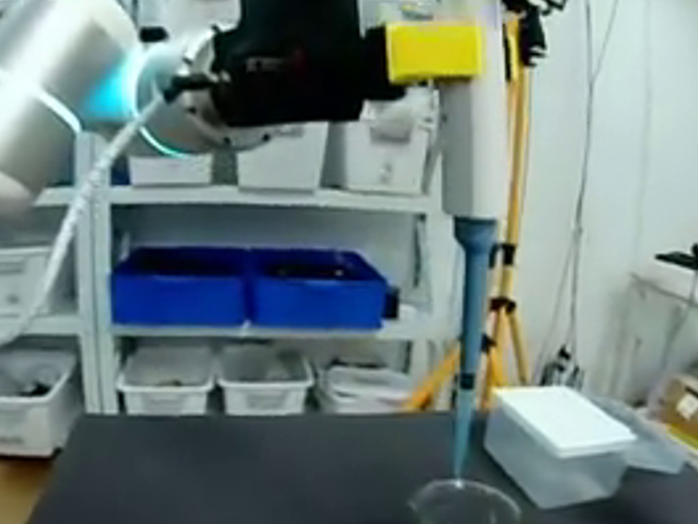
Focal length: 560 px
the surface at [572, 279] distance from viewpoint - 2.54m.
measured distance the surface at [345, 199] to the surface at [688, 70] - 2.31m.
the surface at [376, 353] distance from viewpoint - 2.29m.
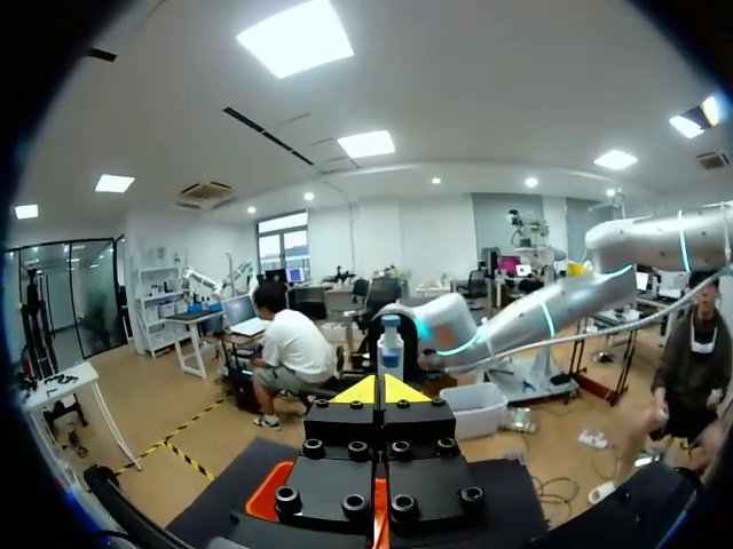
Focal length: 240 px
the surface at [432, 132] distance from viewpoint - 2.34m.
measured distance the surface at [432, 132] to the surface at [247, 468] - 3.09m.
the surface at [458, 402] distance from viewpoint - 1.50m.
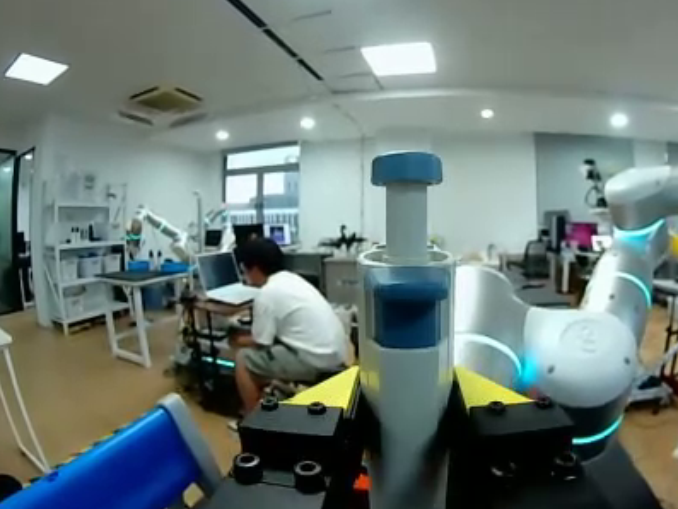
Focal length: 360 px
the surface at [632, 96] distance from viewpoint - 2.77m.
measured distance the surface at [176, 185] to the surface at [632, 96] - 6.46m.
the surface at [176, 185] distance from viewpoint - 5.38m.
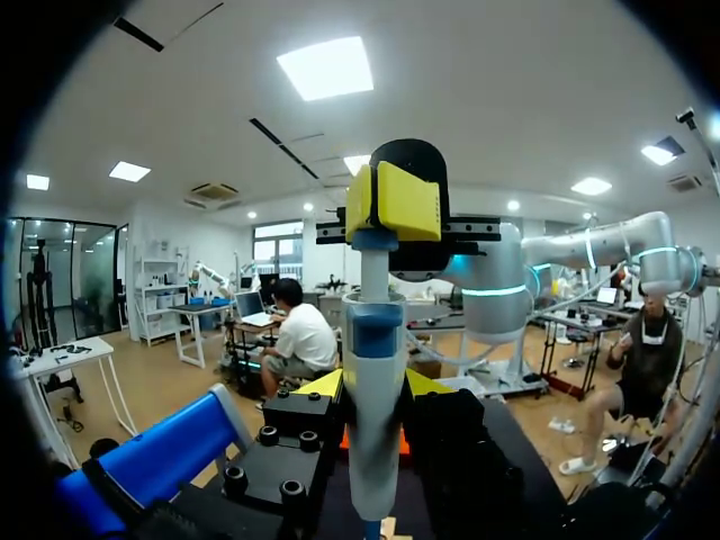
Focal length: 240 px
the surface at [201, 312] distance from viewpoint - 2.33m.
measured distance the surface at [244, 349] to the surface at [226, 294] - 0.87m.
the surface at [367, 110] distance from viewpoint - 1.79m.
